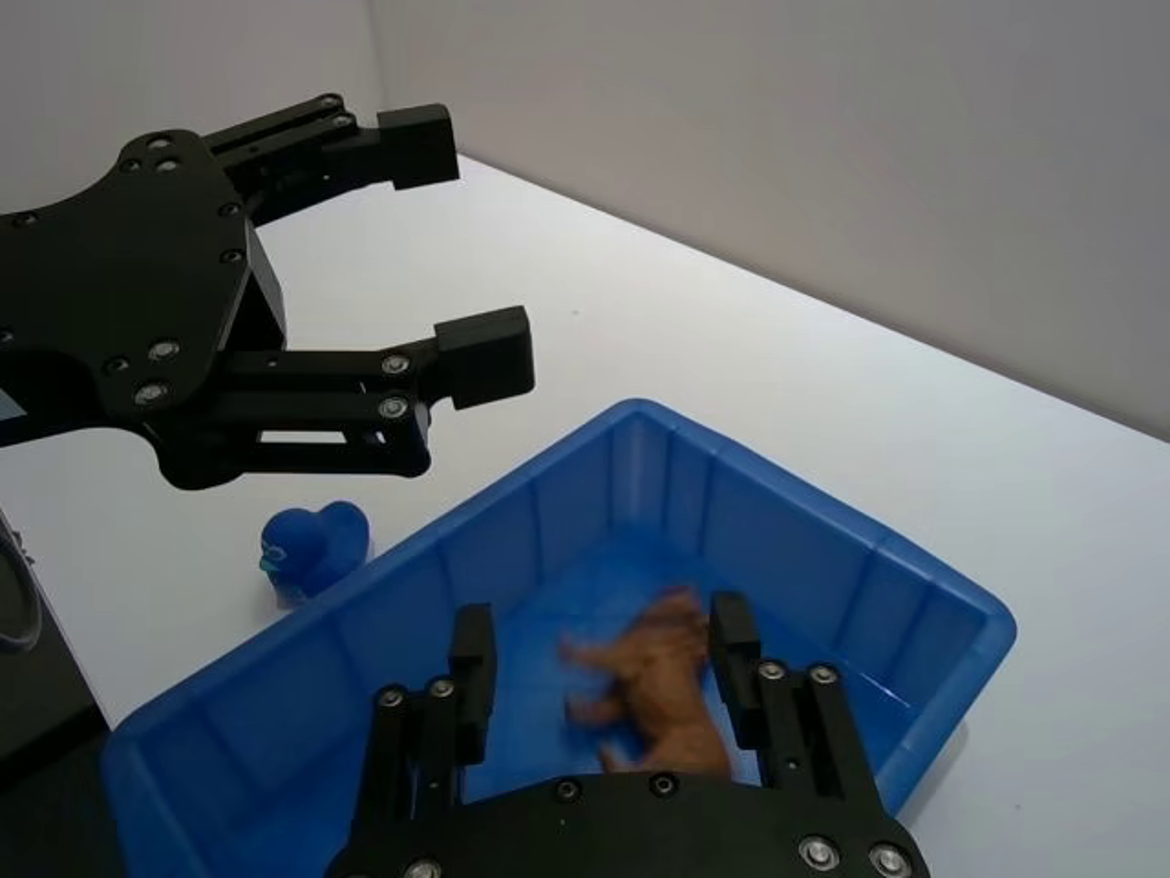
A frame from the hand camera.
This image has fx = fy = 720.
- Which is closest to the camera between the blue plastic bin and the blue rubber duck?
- The blue plastic bin
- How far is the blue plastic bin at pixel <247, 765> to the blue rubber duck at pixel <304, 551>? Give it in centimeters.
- 9.3 cm
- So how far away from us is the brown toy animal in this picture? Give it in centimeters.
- 27.9 cm
